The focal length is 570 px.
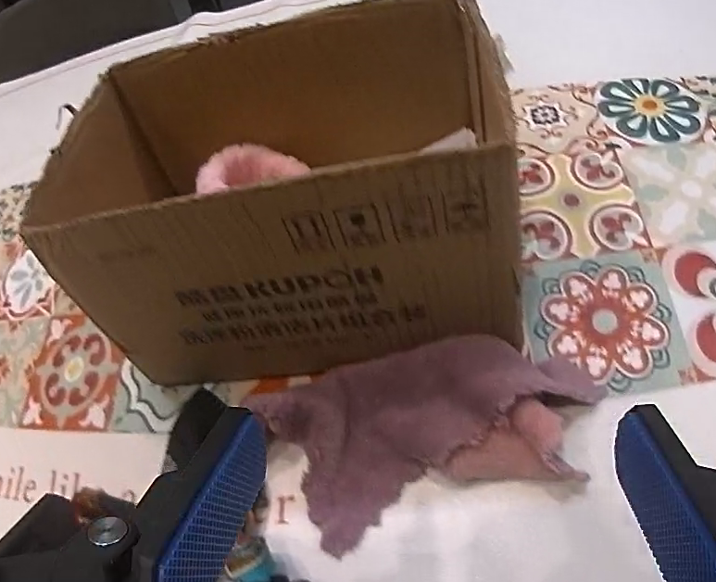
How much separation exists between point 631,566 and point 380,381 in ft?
0.54

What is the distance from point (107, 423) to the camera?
35.8 centimetres

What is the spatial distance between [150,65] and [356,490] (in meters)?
0.28

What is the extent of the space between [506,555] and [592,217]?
22.9cm

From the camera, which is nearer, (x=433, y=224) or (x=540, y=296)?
(x=433, y=224)

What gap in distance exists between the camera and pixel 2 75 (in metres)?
0.80

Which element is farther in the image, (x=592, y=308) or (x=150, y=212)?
(x=592, y=308)

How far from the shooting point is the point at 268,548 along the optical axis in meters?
0.26

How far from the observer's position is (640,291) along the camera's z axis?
31.9 cm

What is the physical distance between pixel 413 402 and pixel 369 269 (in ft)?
0.27

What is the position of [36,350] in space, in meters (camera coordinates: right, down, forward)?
(-0.266, 0.051, 0.415)

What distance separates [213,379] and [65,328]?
0.542 ft

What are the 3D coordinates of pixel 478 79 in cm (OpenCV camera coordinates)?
(6.5, -11.8, 29.8)

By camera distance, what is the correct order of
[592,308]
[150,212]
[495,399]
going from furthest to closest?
[592,308], [495,399], [150,212]

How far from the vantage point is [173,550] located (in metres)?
0.08

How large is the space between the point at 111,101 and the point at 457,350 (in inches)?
10.42

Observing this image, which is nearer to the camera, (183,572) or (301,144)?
(183,572)

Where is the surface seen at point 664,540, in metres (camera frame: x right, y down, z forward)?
(0.053, 0.046, 0.084)

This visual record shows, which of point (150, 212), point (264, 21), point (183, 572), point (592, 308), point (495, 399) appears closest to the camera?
point (183, 572)

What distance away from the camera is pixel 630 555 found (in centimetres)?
23.6

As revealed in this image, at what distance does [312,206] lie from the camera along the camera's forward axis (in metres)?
0.22

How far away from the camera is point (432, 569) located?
0.26 metres

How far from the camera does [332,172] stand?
0.687 ft
